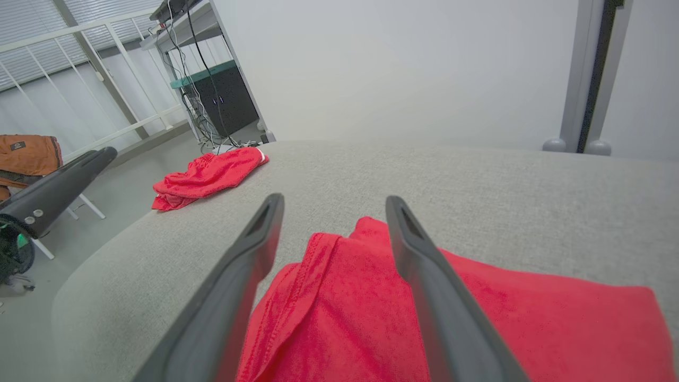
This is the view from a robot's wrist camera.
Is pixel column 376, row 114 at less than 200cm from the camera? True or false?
true
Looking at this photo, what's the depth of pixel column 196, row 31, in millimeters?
around 1225mm
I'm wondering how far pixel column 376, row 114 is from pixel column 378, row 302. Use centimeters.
around 65.9cm
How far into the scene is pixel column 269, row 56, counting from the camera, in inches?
around 34.3in
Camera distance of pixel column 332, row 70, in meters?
around 0.746m
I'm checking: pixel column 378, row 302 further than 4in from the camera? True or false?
true
